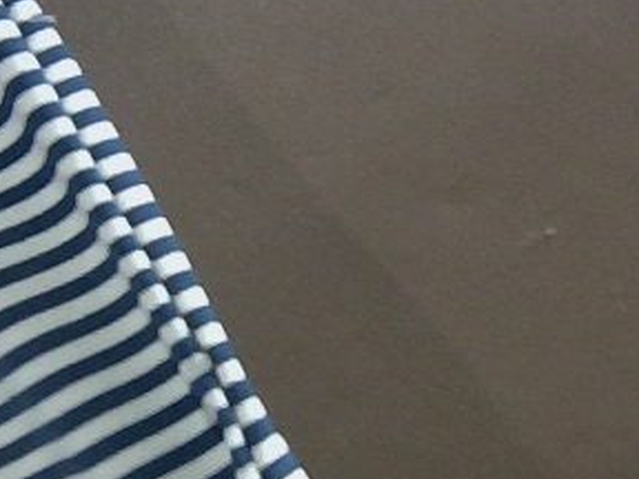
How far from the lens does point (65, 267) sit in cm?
17.6

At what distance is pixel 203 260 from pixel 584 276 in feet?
0.224

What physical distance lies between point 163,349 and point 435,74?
0.070 metres

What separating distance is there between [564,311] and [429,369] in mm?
26

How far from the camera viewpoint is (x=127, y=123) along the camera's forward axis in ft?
0.612

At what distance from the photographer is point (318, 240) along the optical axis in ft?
0.604

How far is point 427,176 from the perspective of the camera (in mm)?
186

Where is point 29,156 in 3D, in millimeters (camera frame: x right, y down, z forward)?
(-50, -14, 177)

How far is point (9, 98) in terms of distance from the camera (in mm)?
178

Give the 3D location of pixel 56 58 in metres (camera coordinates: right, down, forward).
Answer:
(-0.046, -0.032, 0.178)

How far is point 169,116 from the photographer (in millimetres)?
187

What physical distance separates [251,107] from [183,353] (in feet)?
0.154

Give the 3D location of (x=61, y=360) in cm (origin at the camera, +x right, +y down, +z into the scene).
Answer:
(-4.4, 2.1, 17.4)

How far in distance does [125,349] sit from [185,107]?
0.045 meters

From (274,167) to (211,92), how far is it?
1.8cm

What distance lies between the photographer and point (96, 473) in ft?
0.561

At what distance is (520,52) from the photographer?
0.188 metres

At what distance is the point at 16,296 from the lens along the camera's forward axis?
0.176m
